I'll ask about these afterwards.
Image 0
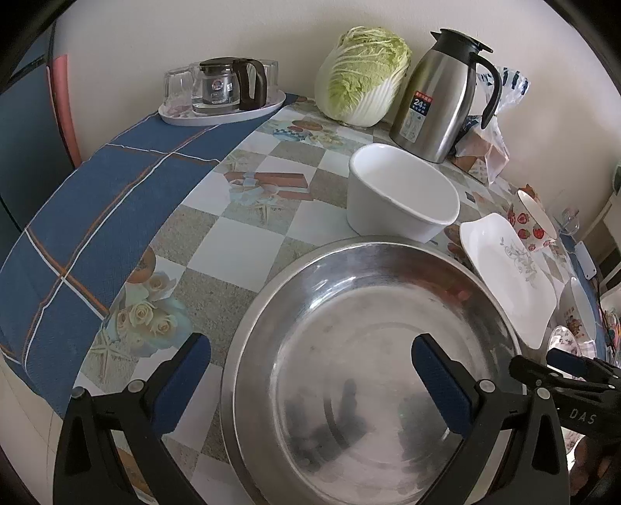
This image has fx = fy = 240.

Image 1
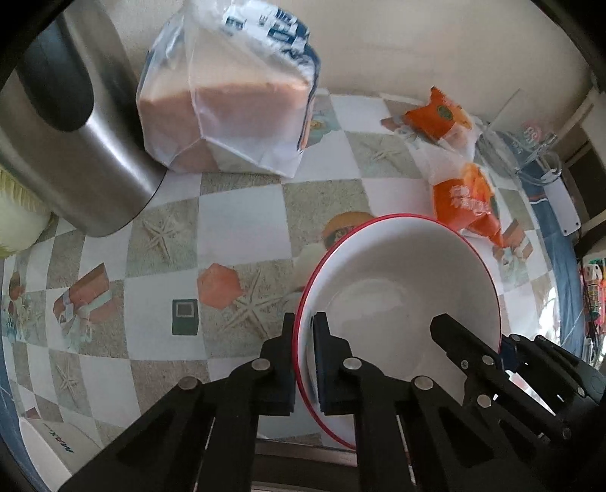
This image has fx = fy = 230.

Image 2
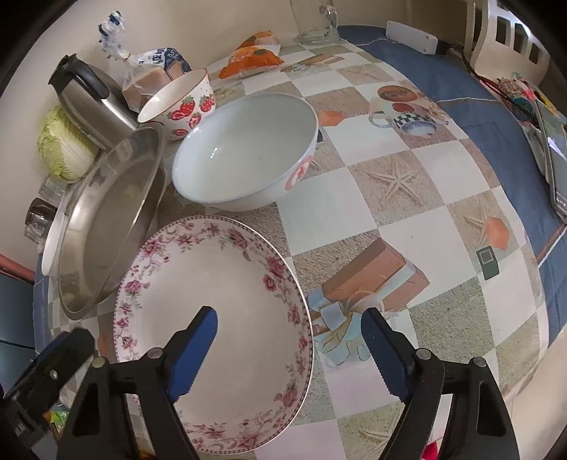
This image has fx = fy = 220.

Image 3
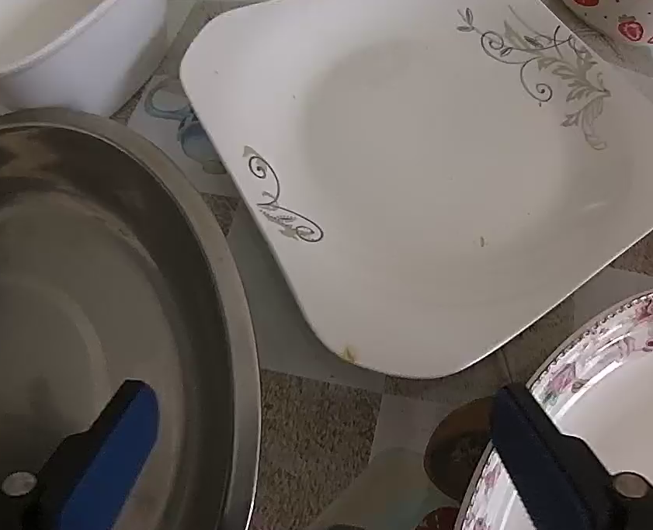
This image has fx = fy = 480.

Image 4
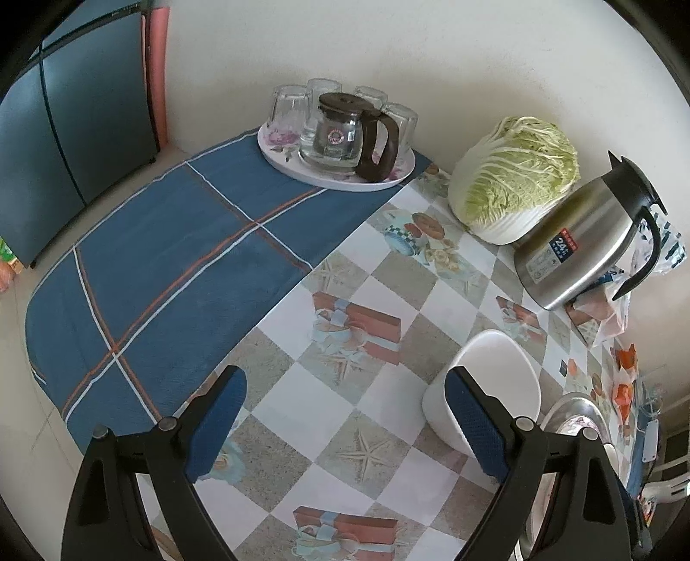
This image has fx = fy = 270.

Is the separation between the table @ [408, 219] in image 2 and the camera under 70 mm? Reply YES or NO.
NO.
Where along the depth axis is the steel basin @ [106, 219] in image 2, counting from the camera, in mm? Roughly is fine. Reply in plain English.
About 205 mm.
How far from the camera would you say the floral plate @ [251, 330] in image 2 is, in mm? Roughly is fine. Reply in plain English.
It's 144 mm away.
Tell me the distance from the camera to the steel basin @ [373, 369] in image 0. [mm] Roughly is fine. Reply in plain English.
Somewhere near 155 mm.
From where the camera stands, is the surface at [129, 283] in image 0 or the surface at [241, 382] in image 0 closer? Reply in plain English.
the surface at [241, 382] in image 0
